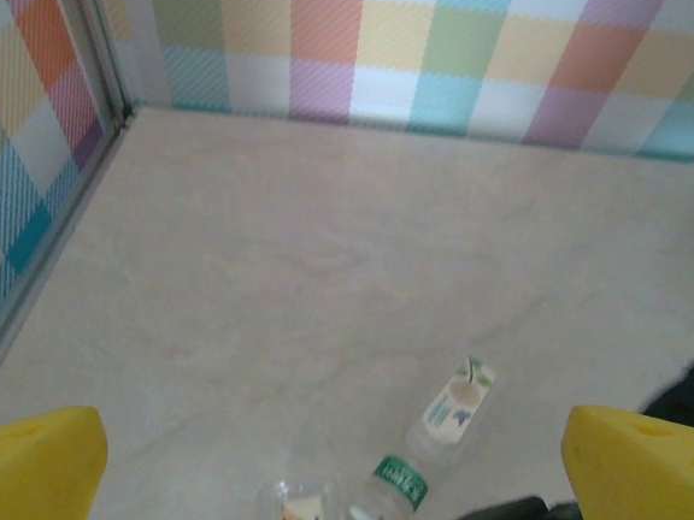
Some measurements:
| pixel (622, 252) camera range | 56.9 centimeters. |
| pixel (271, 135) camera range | 64.3 centimeters. |
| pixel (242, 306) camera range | 46.9 centimeters. |
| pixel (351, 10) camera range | 57.5 centimeters. |
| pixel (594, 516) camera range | 8.6 centimeters. |
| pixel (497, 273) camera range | 52.9 centimeters. |
